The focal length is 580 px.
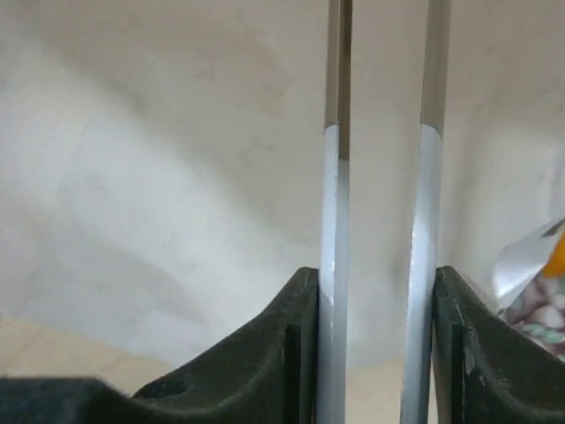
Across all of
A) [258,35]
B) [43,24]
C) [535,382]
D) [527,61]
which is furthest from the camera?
[43,24]

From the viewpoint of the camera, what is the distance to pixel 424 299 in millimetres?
132

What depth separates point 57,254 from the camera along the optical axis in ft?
1.256

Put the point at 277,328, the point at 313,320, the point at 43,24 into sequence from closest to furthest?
the point at 277,328 → the point at 313,320 → the point at 43,24

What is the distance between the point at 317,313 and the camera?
135mm

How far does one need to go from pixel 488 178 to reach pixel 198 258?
0.177 m

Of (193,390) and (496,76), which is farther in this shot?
(496,76)

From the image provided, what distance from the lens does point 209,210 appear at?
357 mm

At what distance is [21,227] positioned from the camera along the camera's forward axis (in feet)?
1.282

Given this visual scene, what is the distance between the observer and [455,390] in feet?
0.357

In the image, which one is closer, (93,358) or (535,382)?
(535,382)

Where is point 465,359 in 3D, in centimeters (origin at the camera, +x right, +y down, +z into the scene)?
(3.1, 2.5, 9.4)

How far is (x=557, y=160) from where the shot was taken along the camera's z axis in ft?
0.917

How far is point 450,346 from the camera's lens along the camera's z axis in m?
0.109

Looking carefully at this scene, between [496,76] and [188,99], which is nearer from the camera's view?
[496,76]

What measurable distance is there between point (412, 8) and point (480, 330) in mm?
272

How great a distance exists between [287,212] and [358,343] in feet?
0.285

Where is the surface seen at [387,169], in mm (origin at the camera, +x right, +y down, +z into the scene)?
(60, -24, 323)

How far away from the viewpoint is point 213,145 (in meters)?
0.359

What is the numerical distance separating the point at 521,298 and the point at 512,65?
5.01 inches

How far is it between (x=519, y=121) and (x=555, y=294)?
96mm

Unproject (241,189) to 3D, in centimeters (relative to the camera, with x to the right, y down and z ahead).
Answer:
(-2.3, -1.3, 35.3)

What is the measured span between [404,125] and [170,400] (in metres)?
0.275
